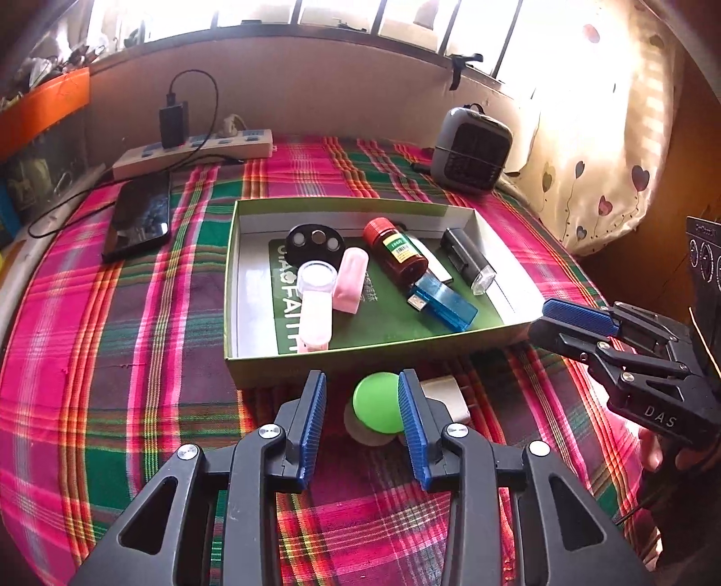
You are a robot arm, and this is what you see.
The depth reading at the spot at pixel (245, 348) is 15.7 cm.
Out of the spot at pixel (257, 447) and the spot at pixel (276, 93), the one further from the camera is the spot at pixel (276, 93).
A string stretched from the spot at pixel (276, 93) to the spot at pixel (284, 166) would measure 18.3 cm.
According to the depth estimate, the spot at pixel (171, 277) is 17.9 cm from the camera.
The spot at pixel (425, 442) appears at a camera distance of 7.4 cm.
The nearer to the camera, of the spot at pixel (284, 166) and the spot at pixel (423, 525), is the spot at pixel (423, 525).
